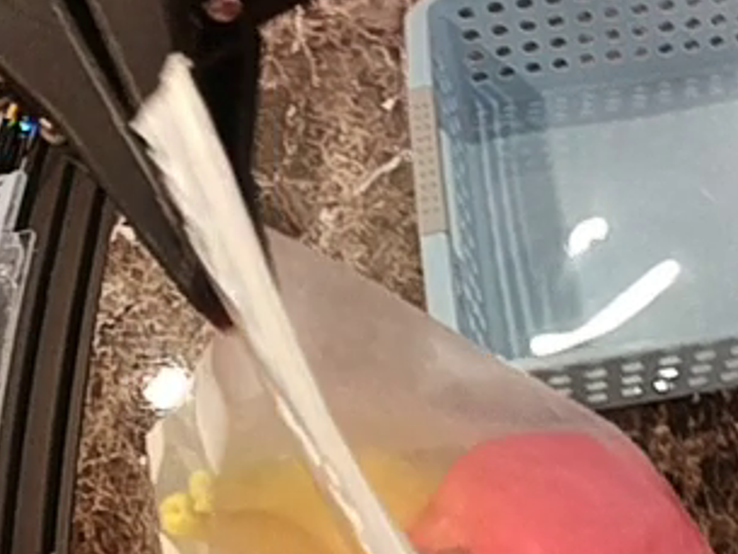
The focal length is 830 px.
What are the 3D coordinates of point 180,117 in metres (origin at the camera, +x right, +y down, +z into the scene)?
(-0.024, -0.020, 0.104)

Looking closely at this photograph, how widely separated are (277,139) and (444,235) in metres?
0.196

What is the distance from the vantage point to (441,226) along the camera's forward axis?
0.327 m

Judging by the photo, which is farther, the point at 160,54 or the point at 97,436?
the point at 97,436

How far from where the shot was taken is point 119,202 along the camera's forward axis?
0.111m

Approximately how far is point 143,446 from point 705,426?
10.83 inches

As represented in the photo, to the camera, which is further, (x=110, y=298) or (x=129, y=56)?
(x=110, y=298)

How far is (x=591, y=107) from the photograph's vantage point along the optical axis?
439 mm

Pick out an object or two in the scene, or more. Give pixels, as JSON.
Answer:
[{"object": "zipper", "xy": [301, 400]}]

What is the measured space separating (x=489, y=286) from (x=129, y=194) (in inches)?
11.76

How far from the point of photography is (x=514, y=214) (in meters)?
0.417

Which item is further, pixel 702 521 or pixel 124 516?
pixel 124 516

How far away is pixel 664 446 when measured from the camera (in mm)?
344

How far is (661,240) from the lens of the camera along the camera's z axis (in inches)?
15.30

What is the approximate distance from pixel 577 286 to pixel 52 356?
0.292m

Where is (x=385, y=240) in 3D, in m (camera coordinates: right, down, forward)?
(0.009, -0.019, 0.433)

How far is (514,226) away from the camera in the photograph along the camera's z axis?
1.355 ft

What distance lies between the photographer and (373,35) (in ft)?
1.685
